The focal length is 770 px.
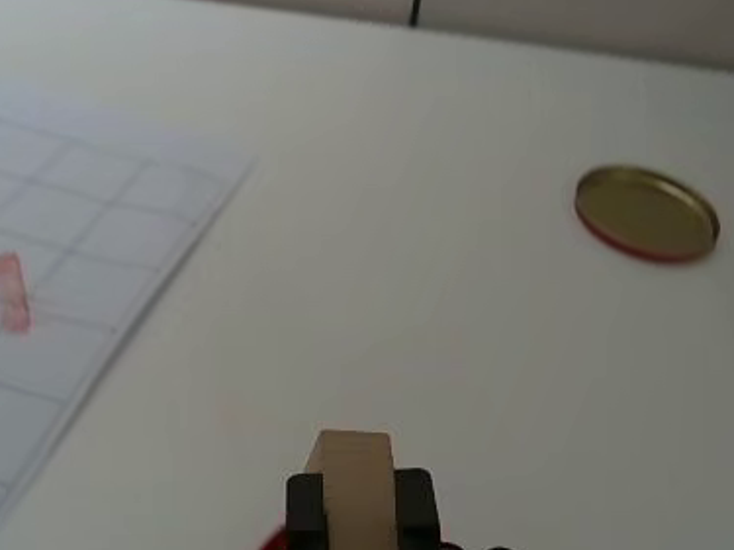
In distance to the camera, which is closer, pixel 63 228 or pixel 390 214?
pixel 63 228

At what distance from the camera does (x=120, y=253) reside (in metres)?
0.299

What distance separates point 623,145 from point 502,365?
17.9 centimetres

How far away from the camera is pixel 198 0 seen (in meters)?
0.460

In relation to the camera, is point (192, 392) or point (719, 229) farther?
point (719, 229)

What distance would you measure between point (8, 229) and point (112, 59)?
0.138 m

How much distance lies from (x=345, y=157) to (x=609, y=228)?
0.408 feet

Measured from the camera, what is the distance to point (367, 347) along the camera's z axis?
282 mm

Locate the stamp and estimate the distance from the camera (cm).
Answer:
(353, 502), 16.6 cm

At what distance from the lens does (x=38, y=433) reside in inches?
9.34

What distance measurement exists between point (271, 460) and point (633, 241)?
19.3cm

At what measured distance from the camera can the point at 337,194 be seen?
0.345 meters

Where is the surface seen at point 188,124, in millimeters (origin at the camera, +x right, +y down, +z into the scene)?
(-85, -72, 368)

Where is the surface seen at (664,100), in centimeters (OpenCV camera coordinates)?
(17.0, -10.0, 45.0)

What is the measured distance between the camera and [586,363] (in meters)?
0.292

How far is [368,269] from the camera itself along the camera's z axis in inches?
12.30

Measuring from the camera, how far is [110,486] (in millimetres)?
228
